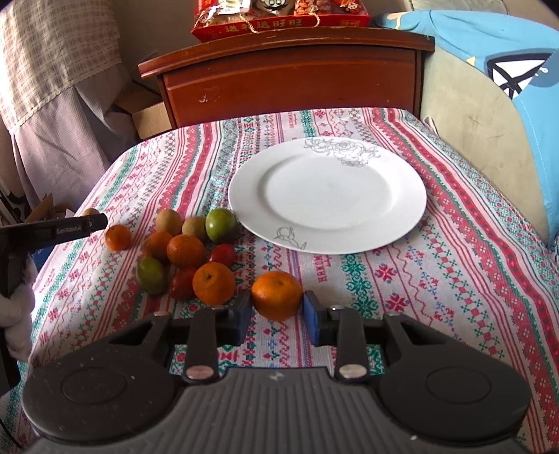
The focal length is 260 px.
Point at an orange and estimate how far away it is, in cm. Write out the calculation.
Pixel: (277, 295)
Endpoints: (272, 320), (280, 271)
Apparent size = √((280 - 272)² + (320 - 271)²) = 50 px
Physical size ≈ 2.8 cm
Distance = focal length · physical size / apparent size = 260 · 2.8 / 50 = 14.6 cm
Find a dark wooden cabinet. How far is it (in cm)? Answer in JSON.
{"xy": [289, 80], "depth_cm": 36.6}
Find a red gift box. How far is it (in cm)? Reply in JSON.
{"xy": [279, 20], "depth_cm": 43.3}
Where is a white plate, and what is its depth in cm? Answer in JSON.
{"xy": [403, 196], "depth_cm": 23.7}
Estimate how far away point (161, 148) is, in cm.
40.3
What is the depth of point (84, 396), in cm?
3.8
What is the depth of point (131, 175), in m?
0.376
